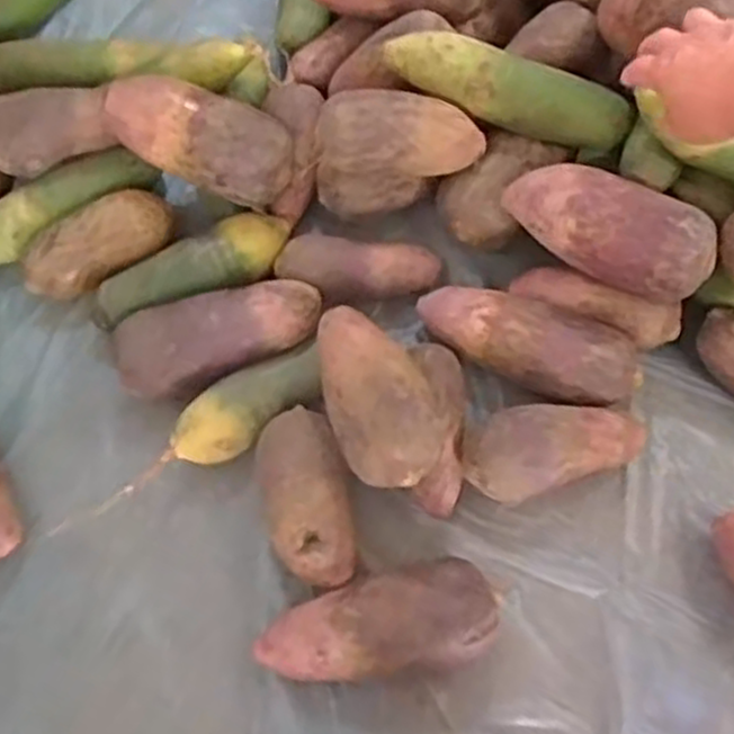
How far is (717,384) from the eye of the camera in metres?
0.740

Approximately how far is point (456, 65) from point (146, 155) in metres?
0.273

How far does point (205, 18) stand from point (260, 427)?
0.474 meters

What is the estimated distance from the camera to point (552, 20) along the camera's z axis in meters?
0.742

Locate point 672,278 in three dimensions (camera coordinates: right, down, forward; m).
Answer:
(0.237, -0.069, 0.649)

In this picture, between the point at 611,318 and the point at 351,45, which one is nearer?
the point at 611,318

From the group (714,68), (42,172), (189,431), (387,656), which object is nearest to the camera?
(714,68)

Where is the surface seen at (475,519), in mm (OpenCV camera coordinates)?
(90, 126, 703)

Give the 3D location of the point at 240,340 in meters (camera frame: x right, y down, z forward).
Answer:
(-0.103, -0.022, 0.683)

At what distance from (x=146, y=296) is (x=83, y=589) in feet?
0.800

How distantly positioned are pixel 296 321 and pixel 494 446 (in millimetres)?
189

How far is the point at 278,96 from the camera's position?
798 mm

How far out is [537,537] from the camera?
2.270 feet

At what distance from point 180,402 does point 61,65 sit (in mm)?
370

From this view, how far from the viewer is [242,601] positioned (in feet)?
2.259

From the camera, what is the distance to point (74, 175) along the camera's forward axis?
0.749 metres

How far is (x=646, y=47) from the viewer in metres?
0.602

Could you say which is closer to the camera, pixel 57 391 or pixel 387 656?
pixel 387 656

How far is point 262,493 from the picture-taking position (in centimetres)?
65.7

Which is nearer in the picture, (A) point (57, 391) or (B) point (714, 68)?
(B) point (714, 68)

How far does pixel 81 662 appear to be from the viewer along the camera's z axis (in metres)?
0.655

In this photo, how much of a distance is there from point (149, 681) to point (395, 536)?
0.721ft

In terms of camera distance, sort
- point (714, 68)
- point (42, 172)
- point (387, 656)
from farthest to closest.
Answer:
point (42, 172), point (387, 656), point (714, 68)
